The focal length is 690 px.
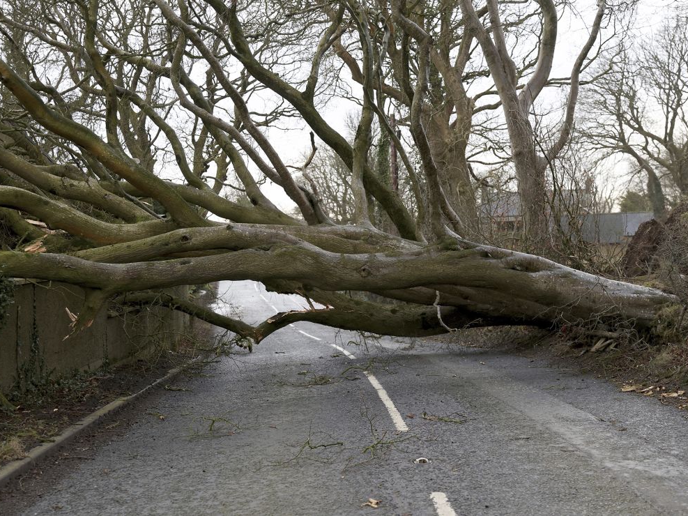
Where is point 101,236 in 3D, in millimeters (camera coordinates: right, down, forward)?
(-3960, -347, 11377)

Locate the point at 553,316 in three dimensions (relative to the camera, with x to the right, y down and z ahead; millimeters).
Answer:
(3970, 1118, 13072)

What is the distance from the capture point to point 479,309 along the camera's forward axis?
1376cm

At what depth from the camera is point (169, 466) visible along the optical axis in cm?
664

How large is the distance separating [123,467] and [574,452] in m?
4.26

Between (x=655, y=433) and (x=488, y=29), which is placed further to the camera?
(x=488, y=29)

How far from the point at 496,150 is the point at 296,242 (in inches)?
581

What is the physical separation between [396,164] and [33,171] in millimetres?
16392

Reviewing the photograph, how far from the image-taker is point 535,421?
25.7 ft

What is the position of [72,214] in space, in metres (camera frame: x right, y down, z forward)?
(-4.35, -0.70, 11.15)

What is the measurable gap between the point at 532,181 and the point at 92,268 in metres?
9.79

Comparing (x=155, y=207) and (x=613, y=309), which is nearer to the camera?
(x=613, y=309)

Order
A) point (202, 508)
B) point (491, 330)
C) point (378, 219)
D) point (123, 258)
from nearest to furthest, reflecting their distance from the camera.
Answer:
point (202, 508) < point (123, 258) < point (491, 330) < point (378, 219)

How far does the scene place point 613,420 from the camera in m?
7.60

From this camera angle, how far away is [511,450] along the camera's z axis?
6551 millimetres

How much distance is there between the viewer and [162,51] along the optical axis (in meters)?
15.3

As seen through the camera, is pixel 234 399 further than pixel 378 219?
No

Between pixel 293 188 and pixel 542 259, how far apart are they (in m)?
4.51

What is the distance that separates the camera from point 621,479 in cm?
538

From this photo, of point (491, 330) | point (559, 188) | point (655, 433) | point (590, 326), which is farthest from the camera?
point (491, 330)

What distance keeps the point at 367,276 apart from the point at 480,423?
10.9 feet

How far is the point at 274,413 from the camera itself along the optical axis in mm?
9401

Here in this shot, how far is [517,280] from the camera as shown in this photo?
1142 centimetres
